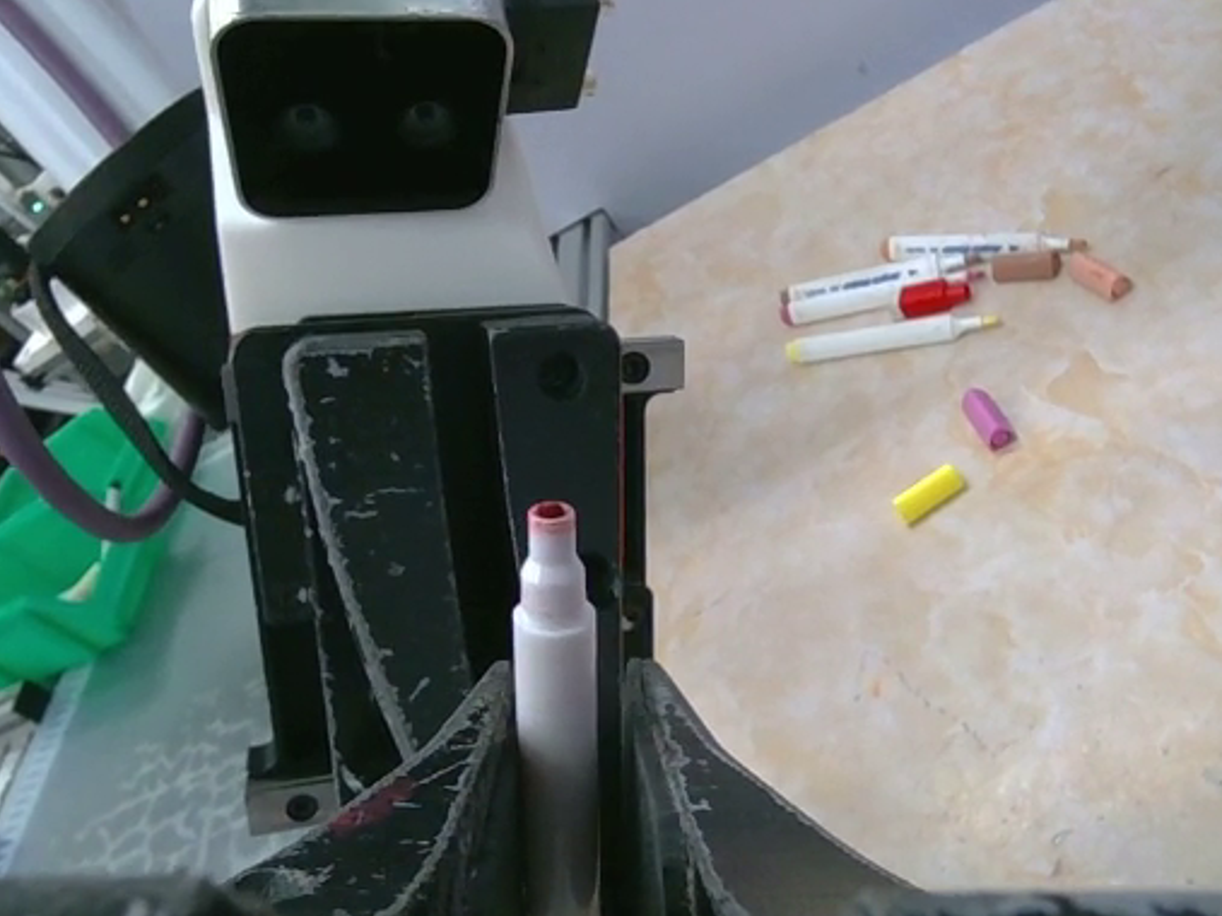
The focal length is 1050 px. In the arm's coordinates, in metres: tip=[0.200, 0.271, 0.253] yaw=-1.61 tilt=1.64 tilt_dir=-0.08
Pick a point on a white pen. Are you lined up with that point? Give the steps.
White pen: at (553, 615)
Spot straight below the gripper: below the image
Error right in the image ≈ 0.015 m
Error up in the image ≈ -0.014 m (as if seen from straight overhead; perspective puts the point's pixel above the landing spot)
Image right, in the arm's axes = (cos(yaw), sin(yaw)) = (cos(-1.61), sin(-1.61)) = (-0.039, -0.999)
Image up, in the arm's axes = (-sin(yaw), cos(yaw)) = (0.999, -0.039)
Move = error right × image right + error up × image up = 0.015 × (-0.039, -0.999) + (-0.014) × (0.999, -0.039) = (-0.015, -0.014) m
Goal = tip + move = (0.200, 0.271) + (-0.015, -0.014) = (0.185, 0.257) m
Distance to move = √((-0.015)² + (-0.014)²) = 0.021 m
Lined up (within 0.02 m)? 0.021 ≥ 0.02, so no
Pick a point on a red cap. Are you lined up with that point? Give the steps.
Red cap: at (929, 297)
Spot straight below the gripper: below the image
Error right in the image ≈ 0.061 m
Error up in the image ≈ 0.361 m
Image right, in the arm's axes = (cos(yaw), sin(yaw)) = (cos(-1.61), sin(-1.61)) = (-0.039, -0.999)
Image up, in the arm's axes = (-sin(yaw), cos(yaw)) = (0.999, -0.039)
Move = error right × image right + error up × image up = 0.061 × (-0.039, -0.999) + 0.361 × (0.999, -0.039) = (0.358, -0.075) m
Goal = tip + move = (0.200, 0.271) + (0.358, -0.075) = (0.558, 0.196) m
Distance to move = √(0.358² + (-0.075)²) = 0.366 m
Lined up (within 0.02 m)? 0.366 ≥ 0.02, so no
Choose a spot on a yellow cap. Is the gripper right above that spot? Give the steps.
Yellow cap: at (936, 488)
Spot straight below the gripper: below the image
Error right in the image ≈ 0.035 m
Error up in the image ≈ 0.242 m
Image right, in the arm's axes = (cos(yaw), sin(yaw)) = (cos(-1.61), sin(-1.61)) = (-0.039, -0.999)
Image up, in the arm's axes = (-sin(yaw), cos(yaw)) = (0.999, -0.039)
Move = error right × image right + error up × image up = 0.035 × (-0.039, -0.999) + 0.242 × (0.999, -0.039) = (0.240, -0.044) m
Goal = tip + move = (0.200, 0.271) + (0.240, -0.044) = (0.440, 0.227) m
Distance to move = √(0.240² + (-0.044)²) = 0.244 m
Lined up (within 0.02 m)? 0.244 ≥ 0.02, so no
